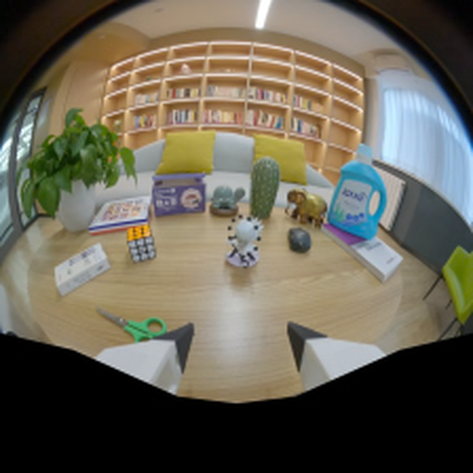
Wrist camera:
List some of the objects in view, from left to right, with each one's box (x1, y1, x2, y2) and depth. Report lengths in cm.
1. book: [89, 196, 150, 234]; 45.4 cm
2. green-handled scissors: [97, 308, 167, 342]; 20.7 cm
3. rubik's cube: [127, 224, 156, 262]; 32.8 cm
4. purple box: [152, 173, 205, 217]; 51.2 cm
5. yellow pillow: [156, 131, 215, 173]; 115.6 cm
6. white spotted figurine: [226, 215, 264, 268]; 33.9 cm
7. green cactus: [249, 156, 281, 220]; 48.2 cm
8. yellow pillow: [253, 135, 306, 186]; 121.9 cm
9. golden elephant figurine: [285, 188, 327, 226]; 51.0 cm
10. dark gray stone: [287, 228, 310, 253]; 41.5 cm
11. book: [321, 224, 403, 283]; 39.7 cm
12. blue detergent bottle: [327, 144, 386, 239]; 41.1 cm

